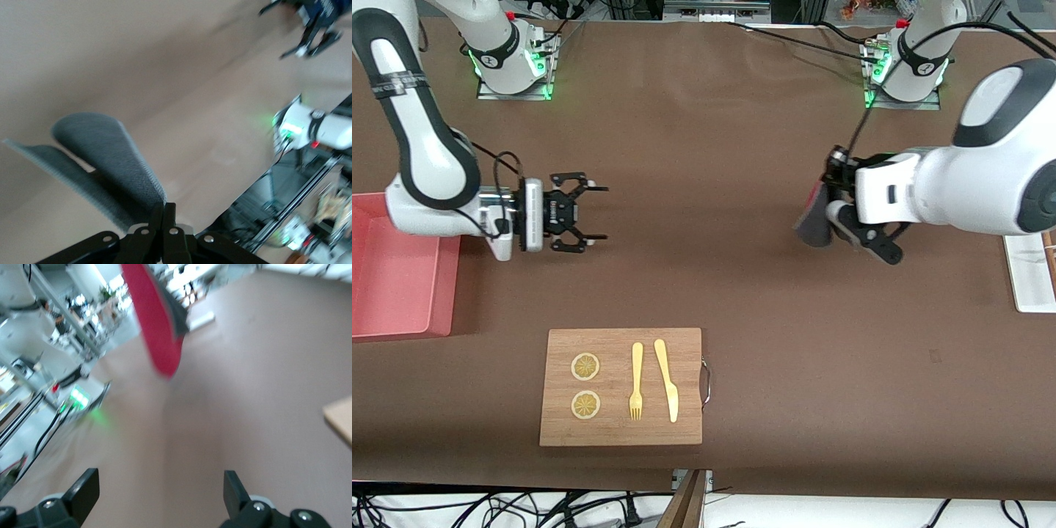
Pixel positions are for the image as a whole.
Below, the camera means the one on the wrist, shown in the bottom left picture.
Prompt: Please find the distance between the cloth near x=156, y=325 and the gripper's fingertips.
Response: 26.3 centimeters

